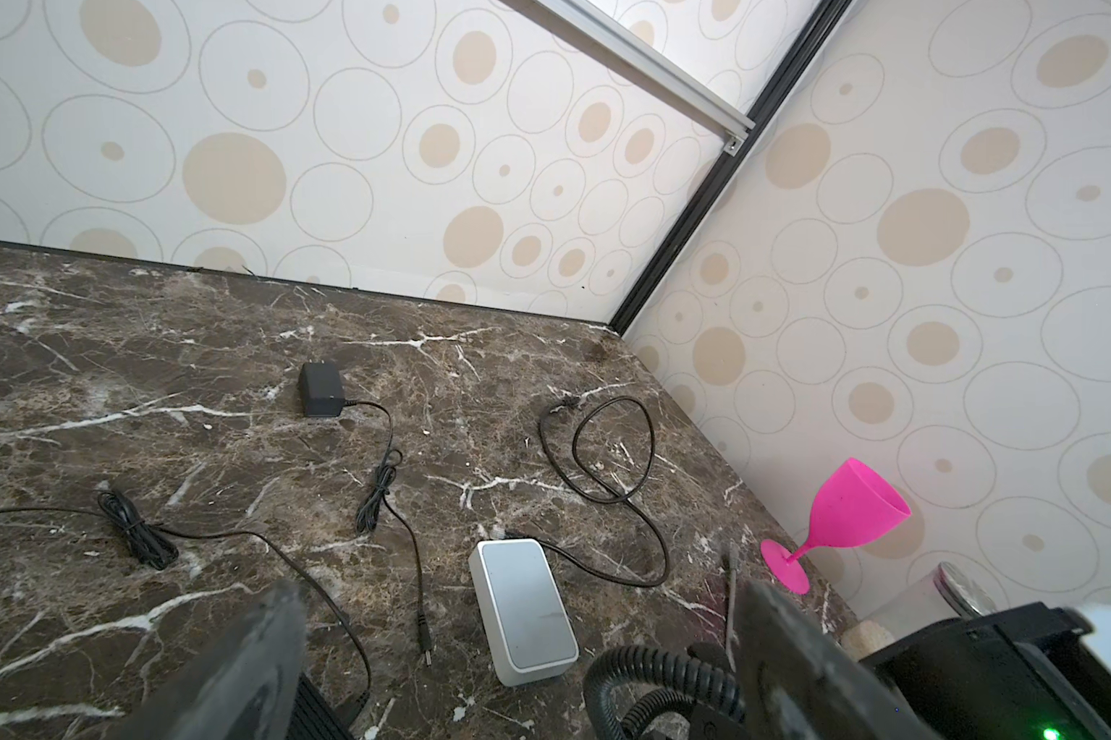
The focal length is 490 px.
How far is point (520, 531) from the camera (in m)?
0.502
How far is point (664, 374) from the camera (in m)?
1.011
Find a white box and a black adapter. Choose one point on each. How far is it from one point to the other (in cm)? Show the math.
White box: pixel (533, 645), depth ≈ 39.1 cm
Black adapter: pixel (320, 383), depth ≈ 48.9 cm
Offset in the image plane ≈ 28.2 cm
Depth offset = 48.9 − 39.1 = 9.8 cm
Straight-line distance = √(offset in the image plane² + depth offset²) = √(28.2² + 9.8²) = 29.9 cm
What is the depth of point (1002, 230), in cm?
63.8
